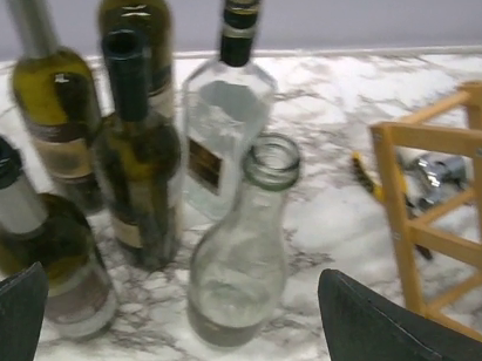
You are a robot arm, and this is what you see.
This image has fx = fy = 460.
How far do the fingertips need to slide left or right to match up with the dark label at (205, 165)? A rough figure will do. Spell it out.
right by one centimetre
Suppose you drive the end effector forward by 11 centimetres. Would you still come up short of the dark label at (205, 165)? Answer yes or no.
yes
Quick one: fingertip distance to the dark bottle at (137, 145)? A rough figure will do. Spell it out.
twenty-one centimetres
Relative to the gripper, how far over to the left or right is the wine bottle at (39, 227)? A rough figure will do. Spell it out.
left by ten centimetres
